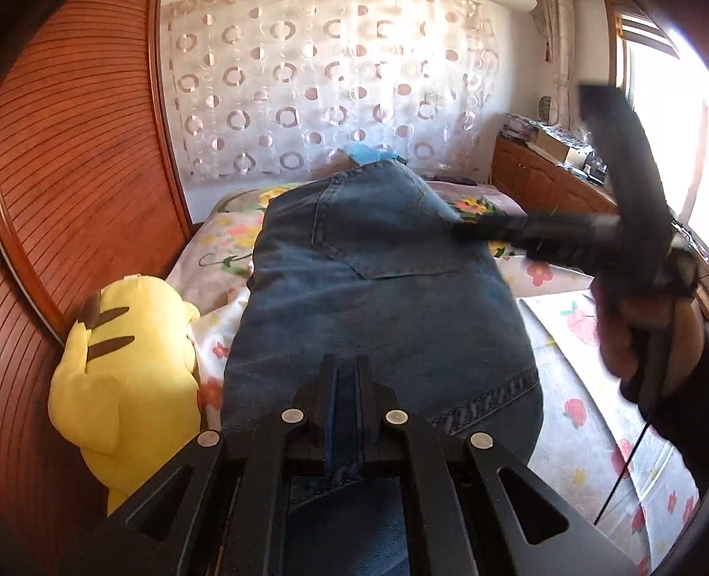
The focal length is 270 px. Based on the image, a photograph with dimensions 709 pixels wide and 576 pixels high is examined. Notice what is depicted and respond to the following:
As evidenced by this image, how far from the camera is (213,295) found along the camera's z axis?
1.858 ft

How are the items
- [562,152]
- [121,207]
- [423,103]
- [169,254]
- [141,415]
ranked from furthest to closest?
1. [423,103]
2. [562,152]
3. [169,254]
4. [121,207]
5. [141,415]

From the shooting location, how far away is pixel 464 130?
5.203 feet

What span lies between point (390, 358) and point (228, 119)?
1.906 metres

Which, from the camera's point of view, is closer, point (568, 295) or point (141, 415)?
point (141, 415)

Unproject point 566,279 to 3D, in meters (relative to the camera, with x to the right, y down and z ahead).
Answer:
(0.452, -0.040, 0.436)

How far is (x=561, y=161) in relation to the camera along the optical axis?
118.1cm

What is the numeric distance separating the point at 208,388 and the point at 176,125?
1.860 meters

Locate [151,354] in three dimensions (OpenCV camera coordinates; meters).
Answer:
(-0.293, 0.083, 0.327)

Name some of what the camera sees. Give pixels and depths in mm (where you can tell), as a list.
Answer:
- floral bedsheet (589, 412)
- patterned curtain (319, 88): 1351 mm
- yellow plush toy (128, 390): 257 mm
- wooden cabinet (545, 177): 1320 mm
- ribbed wooden wardrobe (79, 177)

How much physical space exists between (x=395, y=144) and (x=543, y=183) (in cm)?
105.0

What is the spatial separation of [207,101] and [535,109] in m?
2.446

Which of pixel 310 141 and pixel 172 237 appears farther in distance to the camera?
pixel 310 141

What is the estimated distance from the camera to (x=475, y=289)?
155 mm

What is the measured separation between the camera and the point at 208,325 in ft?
1.527

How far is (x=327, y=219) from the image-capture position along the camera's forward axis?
192mm

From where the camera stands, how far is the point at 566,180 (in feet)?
3.797

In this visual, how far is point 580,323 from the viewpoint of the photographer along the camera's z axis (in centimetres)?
26.5
